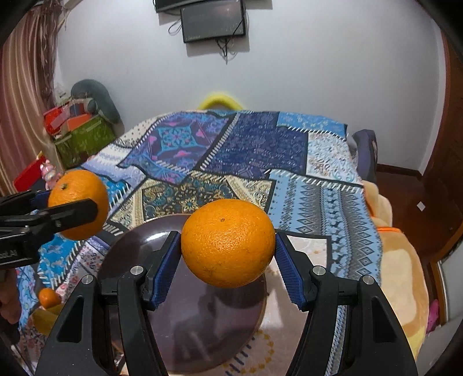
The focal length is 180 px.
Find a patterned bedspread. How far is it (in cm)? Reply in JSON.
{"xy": [288, 163], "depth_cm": 32.8}
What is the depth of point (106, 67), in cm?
95.9
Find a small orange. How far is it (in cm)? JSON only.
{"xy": [227, 239], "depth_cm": 9.9}
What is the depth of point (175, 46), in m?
0.88
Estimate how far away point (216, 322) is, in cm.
14.1
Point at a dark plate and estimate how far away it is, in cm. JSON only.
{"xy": [203, 324], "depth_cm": 14.1}
